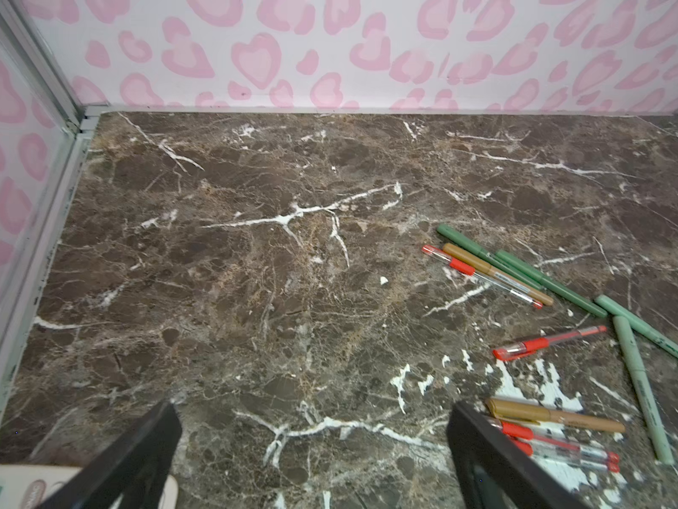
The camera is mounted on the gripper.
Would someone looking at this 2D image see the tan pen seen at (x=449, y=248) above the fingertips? yes
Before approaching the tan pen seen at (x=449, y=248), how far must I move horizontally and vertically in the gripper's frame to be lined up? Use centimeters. right by 17.3, then down by 6.8
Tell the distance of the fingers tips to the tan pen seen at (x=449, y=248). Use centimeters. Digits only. 32.0
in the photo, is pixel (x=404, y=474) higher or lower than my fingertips lower
